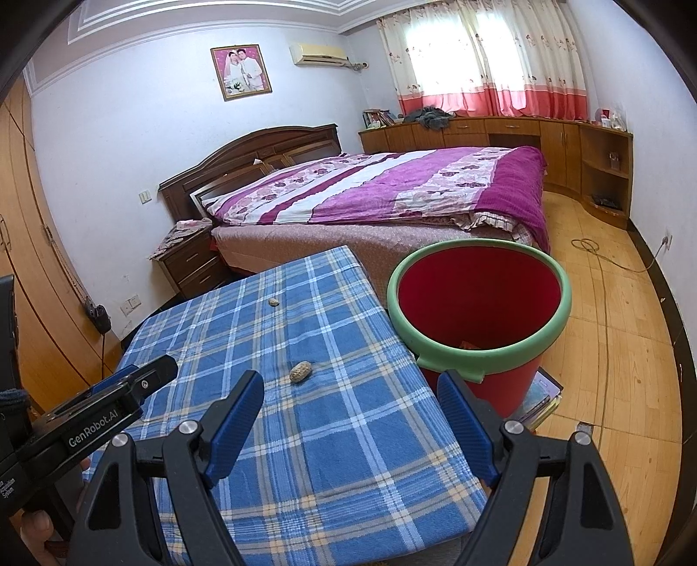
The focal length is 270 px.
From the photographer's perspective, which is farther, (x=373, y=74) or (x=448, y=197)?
(x=373, y=74)

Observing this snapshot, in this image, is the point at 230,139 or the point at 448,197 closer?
the point at 448,197

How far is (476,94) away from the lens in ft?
7.026

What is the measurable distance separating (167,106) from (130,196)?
0.822 meters

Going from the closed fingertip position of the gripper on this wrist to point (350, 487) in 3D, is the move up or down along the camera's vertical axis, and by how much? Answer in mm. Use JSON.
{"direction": "down", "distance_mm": 118}

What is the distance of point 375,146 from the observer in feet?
10.165

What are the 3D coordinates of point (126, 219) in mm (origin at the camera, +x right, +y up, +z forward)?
(-1673, 627, 1410)

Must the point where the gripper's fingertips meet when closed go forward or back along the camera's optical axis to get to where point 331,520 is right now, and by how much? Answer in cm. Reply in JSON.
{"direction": "forward", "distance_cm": 3.4}

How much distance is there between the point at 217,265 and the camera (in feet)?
5.841

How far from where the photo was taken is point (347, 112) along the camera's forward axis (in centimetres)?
287.2

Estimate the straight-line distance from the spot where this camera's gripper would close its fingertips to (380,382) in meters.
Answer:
0.153

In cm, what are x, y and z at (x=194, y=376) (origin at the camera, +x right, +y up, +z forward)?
(-23.6, -11.2, 34.7)

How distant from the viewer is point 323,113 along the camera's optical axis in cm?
260.0

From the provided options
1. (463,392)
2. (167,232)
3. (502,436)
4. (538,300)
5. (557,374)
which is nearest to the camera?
(502,436)

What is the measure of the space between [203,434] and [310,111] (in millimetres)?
3282

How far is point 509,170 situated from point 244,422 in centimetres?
122.6

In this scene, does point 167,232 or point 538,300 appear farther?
point 167,232

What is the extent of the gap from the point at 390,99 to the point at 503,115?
154.9 centimetres

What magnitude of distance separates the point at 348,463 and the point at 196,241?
1.871m

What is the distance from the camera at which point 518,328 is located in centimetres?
40.3

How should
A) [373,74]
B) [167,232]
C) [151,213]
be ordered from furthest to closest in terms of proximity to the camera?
[373,74] > [167,232] > [151,213]

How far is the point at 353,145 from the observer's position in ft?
10.119

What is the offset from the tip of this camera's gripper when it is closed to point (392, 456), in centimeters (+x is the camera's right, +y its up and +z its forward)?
(3.5, -9.6, 7.2)

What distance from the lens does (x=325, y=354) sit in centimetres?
32.5

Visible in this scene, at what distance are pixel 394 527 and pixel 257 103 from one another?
2.937 meters

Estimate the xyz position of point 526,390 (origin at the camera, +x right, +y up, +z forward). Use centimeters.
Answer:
(26.8, -13.2, 32.4)

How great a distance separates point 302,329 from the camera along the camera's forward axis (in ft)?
1.229
